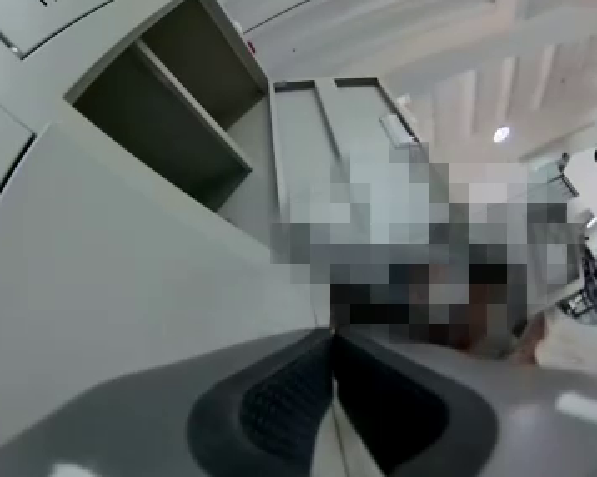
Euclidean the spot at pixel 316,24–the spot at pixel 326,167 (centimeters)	136.6
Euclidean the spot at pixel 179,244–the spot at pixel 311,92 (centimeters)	47.0
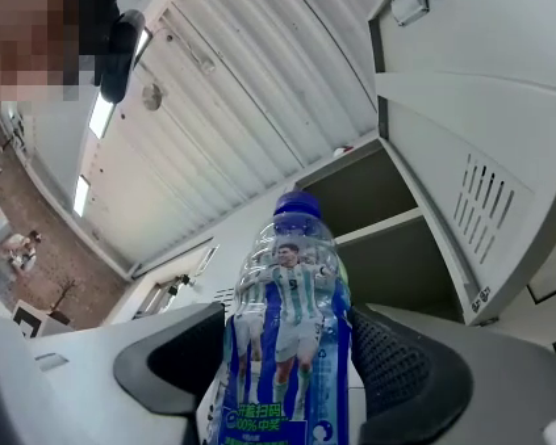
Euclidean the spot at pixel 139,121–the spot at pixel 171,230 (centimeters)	157.7
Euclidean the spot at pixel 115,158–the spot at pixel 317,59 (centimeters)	258.3
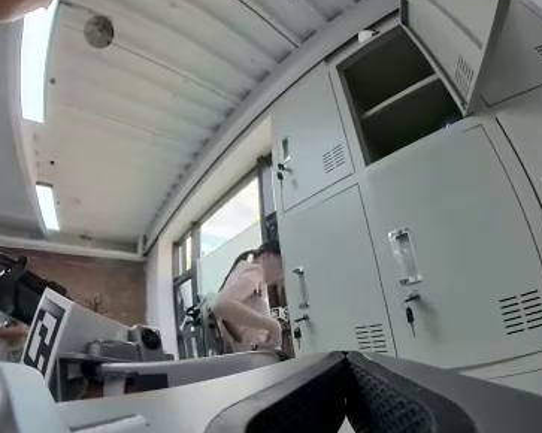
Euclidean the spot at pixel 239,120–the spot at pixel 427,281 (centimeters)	196.2
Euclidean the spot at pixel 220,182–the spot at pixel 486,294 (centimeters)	261.4
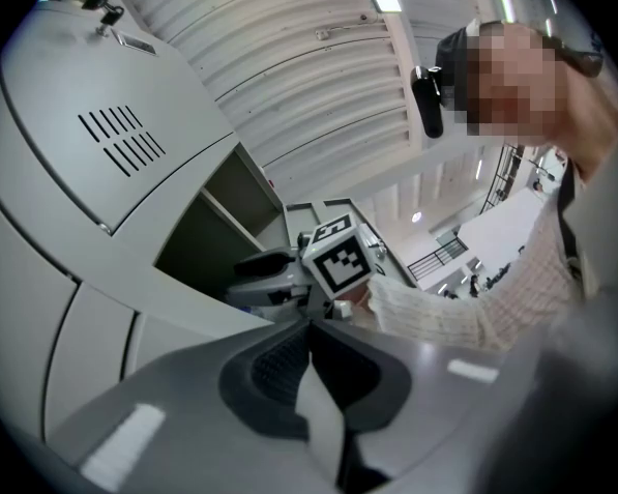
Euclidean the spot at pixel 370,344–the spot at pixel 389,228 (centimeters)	603.2
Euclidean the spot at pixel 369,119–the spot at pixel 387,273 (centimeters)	162.0
